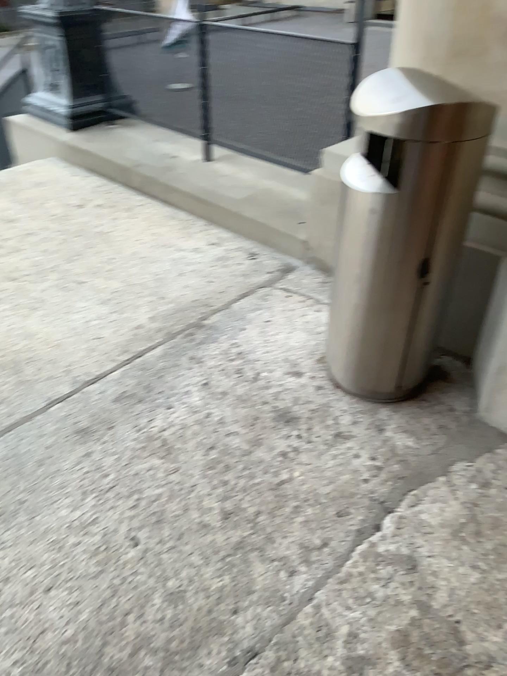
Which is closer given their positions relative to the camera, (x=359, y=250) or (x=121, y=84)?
(x=359, y=250)

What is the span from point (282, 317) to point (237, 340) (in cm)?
26

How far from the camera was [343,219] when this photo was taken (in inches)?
75.9

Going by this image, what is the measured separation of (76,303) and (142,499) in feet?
3.93

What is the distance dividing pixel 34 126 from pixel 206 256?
246 cm

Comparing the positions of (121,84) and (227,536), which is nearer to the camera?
(227,536)

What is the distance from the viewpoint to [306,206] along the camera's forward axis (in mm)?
2926

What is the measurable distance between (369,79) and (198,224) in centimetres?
170

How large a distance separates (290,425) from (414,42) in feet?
5.13

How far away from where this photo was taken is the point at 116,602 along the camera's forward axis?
56.5 inches

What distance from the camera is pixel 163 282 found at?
9.00 ft

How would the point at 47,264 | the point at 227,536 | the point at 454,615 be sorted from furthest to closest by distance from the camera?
1. the point at 47,264
2. the point at 227,536
3. the point at 454,615

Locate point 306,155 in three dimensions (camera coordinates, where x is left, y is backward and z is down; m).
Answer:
(-0.30, -3.13, -0.98)

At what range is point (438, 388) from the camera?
212cm

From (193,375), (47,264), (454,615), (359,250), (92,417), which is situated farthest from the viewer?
(47,264)

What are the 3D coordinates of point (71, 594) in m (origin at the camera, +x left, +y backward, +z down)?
(0.47, -1.46, 0.68)

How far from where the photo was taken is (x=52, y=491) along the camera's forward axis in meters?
1.72

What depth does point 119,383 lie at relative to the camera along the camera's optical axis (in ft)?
7.00

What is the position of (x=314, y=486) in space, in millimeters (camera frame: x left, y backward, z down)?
(-193, -1744, 484)

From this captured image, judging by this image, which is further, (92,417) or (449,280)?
(92,417)

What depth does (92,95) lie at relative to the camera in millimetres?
4203

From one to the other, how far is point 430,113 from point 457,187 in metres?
0.22

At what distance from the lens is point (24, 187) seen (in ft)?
12.5
